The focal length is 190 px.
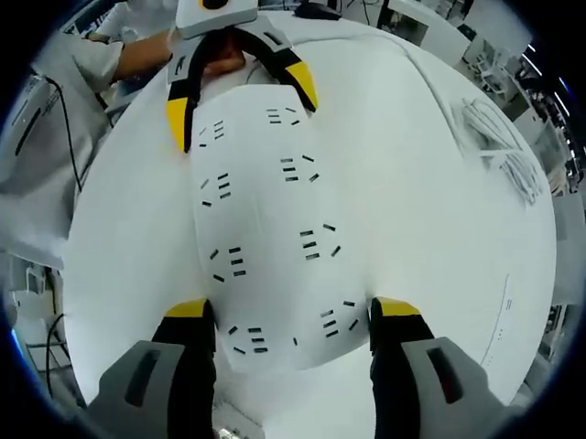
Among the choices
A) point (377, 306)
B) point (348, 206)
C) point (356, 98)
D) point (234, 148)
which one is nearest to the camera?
point (377, 306)

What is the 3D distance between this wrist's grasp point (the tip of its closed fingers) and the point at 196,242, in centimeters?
9.2

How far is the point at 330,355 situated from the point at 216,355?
8.8 centimetres

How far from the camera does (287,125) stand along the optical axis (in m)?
0.121

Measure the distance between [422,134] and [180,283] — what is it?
268mm

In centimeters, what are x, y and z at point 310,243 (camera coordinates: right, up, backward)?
(1.0, -1.3, -10.3)

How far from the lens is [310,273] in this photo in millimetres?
99

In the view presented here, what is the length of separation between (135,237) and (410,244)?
0.776 ft

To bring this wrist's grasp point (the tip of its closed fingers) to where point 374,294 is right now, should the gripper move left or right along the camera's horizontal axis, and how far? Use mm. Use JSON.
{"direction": "right", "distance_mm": 49}

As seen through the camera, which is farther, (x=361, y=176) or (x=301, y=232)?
(x=361, y=176)

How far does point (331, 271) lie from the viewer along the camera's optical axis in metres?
0.101

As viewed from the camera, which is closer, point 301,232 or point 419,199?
point 301,232

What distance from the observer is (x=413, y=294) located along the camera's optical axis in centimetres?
12.5

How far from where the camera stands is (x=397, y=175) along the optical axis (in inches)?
5.80

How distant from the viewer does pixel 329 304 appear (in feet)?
0.315

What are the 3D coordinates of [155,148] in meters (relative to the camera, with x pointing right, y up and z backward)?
(-0.141, 0.072, -0.153)

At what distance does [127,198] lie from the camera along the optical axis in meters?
0.141

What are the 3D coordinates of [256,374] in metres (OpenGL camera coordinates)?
(-0.027, -0.119, -0.110)

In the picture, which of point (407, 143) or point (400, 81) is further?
point (400, 81)

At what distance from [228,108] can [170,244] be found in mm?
116

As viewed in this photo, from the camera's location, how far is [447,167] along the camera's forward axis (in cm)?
15.2

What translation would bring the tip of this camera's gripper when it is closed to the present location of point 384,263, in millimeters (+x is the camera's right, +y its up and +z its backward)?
(57, 22, -3)

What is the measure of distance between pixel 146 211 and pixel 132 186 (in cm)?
4.1

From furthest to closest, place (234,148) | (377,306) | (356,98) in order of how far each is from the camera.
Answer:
(356,98) → (234,148) → (377,306)

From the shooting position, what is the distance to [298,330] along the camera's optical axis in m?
0.091

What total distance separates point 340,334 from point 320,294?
0.092 ft

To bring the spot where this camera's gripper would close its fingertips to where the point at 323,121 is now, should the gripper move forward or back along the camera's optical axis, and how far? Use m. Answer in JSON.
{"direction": "forward", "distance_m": 0.031}
